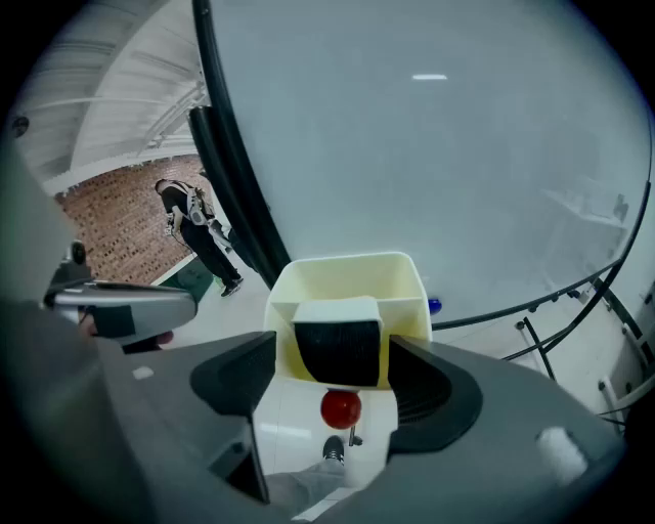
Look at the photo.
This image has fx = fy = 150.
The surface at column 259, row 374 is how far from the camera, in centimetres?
Estimated at 6.3 cm.
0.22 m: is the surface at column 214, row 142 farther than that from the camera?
No
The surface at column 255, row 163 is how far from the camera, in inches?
Roughly 4.4 in.
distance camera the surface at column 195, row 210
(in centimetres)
About 130.1 cm.
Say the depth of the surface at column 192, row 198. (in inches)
The surface at column 192, row 198 sits about 49.3 in away.
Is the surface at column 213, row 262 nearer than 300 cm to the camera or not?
Yes
